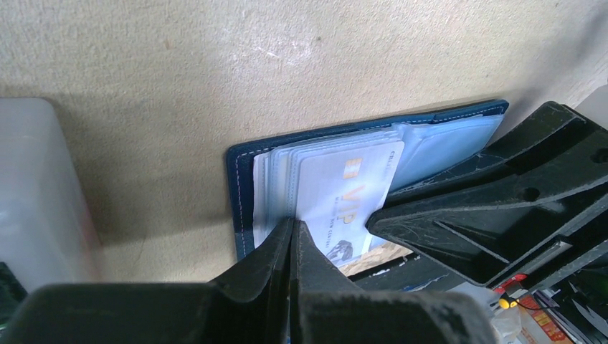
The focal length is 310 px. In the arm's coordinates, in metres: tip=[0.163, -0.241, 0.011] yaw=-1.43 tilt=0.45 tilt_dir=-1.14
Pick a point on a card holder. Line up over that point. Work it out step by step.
Card holder: pixel (241, 153)
Spot straight below the gripper: (283, 209)
Error right in the picture ≈ -0.017 m
Error up in the picture ≈ 0.044 m
Picture right, in the arm's axes = (cos(yaw), sin(yaw)) = (cos(-1.43), sin(-1.43)) = (0.140, -0.990)
Picture up, in the arm's axes = (-sin(yaw), cos(yaw)) = (0.990, 0.140)
Move = error right × picture right + error up × picture up = -0.017 × (0.140, -0.990) + 0.044 × (0.990, 0.140) = (0.041, 0.023) m
New position = tip + move = (0.163, -0.241) + (0.041, 0.023) = (0.204, -0.218) m
Distance to move = √(0.041² + 0.023²) = 0.047 m
Lined up to begin with (within 0.02 m)? 0.047 ≥ 0.02, so no
